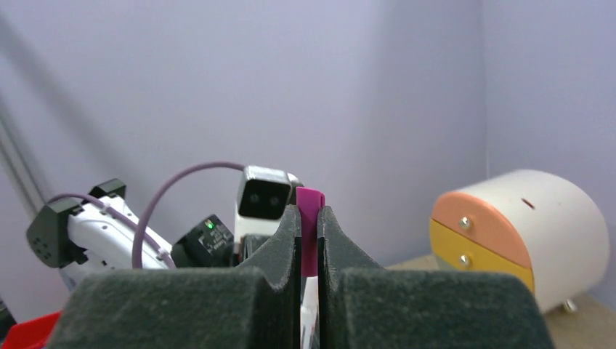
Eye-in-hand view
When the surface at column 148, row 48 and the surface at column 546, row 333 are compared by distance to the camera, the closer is the surface at column 546, row 333.
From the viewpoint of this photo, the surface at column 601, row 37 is 49.7 centimeters away.
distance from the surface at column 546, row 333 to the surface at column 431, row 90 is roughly 79.5 centimeters
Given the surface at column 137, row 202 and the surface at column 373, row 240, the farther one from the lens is the surface at column 373, row 240.
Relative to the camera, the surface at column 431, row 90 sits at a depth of 74.7 centimeters.
